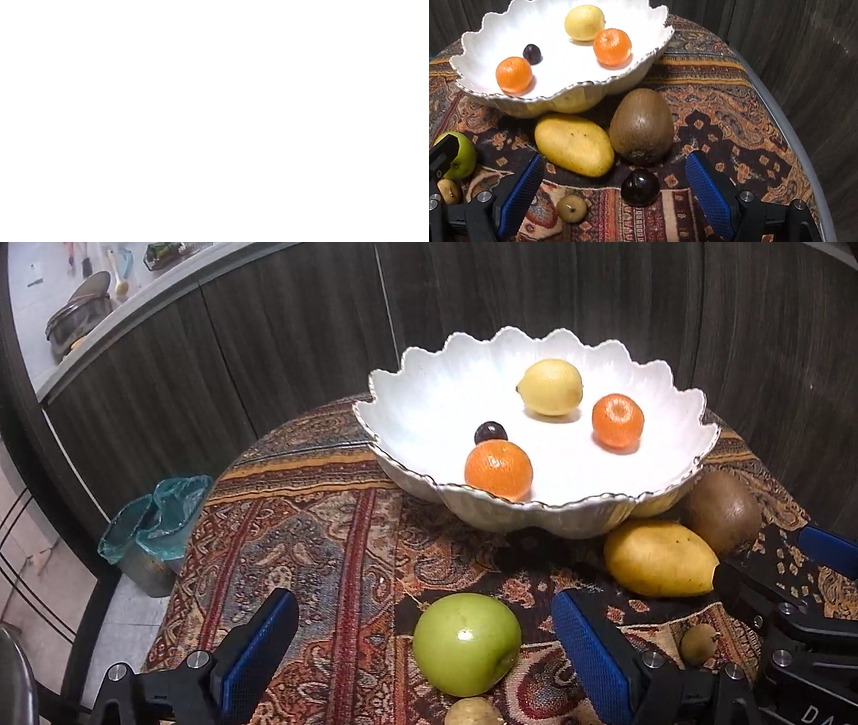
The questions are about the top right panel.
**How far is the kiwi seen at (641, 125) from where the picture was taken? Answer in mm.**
It's roughly 148 mm from the lens.

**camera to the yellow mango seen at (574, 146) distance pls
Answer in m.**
Close to 0.158 m.

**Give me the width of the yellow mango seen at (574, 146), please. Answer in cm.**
Close to 4.6 cm.

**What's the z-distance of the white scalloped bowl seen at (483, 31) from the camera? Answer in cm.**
Estimated at 26.7 cm.

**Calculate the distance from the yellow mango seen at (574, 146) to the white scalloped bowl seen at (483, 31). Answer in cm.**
roughly 24.6 cm

